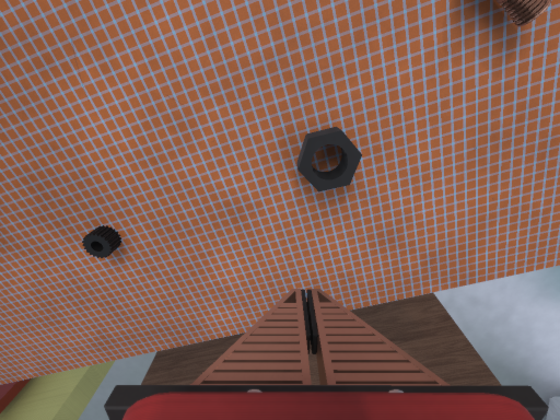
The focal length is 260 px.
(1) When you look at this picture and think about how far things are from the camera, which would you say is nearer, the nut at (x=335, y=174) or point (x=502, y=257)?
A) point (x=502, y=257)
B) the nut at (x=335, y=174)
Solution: B
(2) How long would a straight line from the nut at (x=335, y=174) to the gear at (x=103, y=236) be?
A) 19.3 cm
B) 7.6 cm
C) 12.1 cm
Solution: A
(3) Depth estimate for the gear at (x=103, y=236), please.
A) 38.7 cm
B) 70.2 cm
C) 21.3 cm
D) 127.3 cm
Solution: C
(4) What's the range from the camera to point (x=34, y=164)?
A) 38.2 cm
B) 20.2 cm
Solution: B
